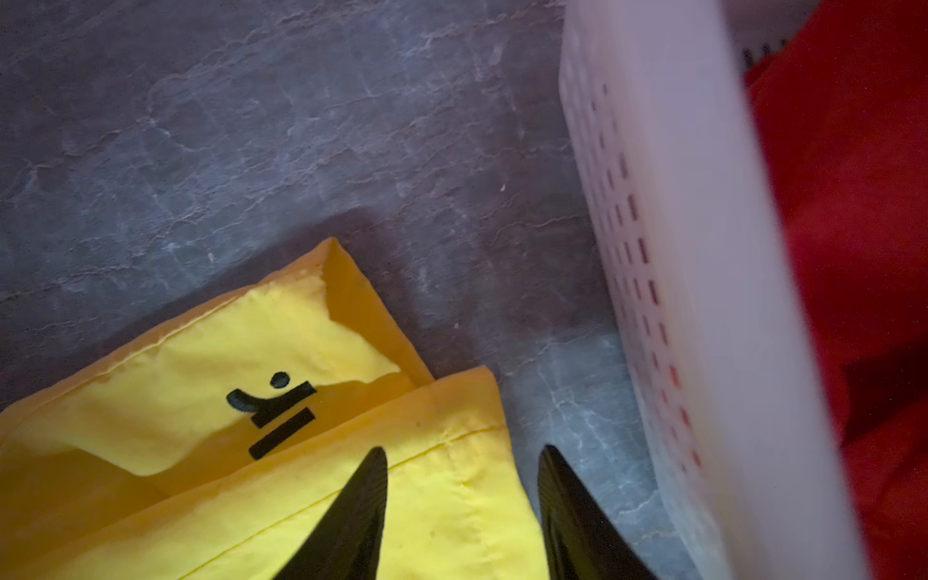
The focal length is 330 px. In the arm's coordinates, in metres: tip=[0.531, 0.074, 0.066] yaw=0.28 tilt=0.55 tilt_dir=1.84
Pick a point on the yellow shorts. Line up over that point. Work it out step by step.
Yellow shorts: at (451, 502)
Where the gripper would land: (454, 440)
Gap right in the image ≈ -0.002 m
Gap up in the image ≈ -0.023 m
Image right, in the arm's axes = (cos(yaw), sin(yaw)) = (cos(0.28), sin(0.28)) = (0.961, 0.276)
Image up, in the arm's axes = (-sin(yaw), cos(yaw)) = (-0.276, 0.961)
Move = gap right × image right + gap up × image up = -0.002 × (0.961, 0.276) + (-0.023) × (-0.276, 0.961) = (0.004, -0.023) m
New position = tip + move = (0.531, 0.074) + (0.004, -0.023) = (0.535, 0.051) m
Distance to move = √(0.004² + (-0.023)²) = 0.023 m
Lined up before the move (within 0.02 m)? 0.023 ≥ 0.02, so no
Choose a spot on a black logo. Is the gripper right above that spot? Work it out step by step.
Black logo: at (274, 410)
Where the gripper would land: (454, 440)
Gap right in the image ≈ -0.071 m
Gap up in the image ≈ 0.007 m
Image right, in the arm's axes = (cos(yaw), sin(yaw)) = (cos(0.28), sin(0.28)) = (0.961, 0.276)
Image up, in the arm's axes = (-sin(yaw), cos(yaw)) = (-0.276, 0.961)
Move = gap right × image right + gap up × image up = -0.071 × (0.961, 0.276) + 0.007 × (-0.276, 0.961) = (-0.070, -0.013) m
New position = tip + move = (0.531, 0.074) + (-0.070, -0.013) = (0.461, 0.061) m
Distance to move = √((-0.070)² + (-0.013)²) = 0.071 m
Lined up (within 0.02 m)? 0.071 ≥ 0.02, so no
